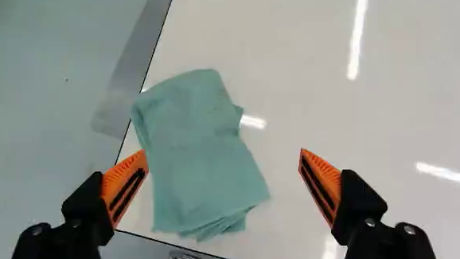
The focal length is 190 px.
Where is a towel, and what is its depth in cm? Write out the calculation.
Location: (198, 159)
Opposite edges: (174, 76), (217, 234)
Span in the image = √((217 − 174)² + (234 − 76)²) = 164 px
Physical span ≈ 23.2 cm
Depth = focal length × physical span / span in the image = 190 × 23.2 / 164 = 26.9 cm
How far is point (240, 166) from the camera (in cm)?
26.9
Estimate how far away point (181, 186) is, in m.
0.249
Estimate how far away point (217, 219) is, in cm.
24.3
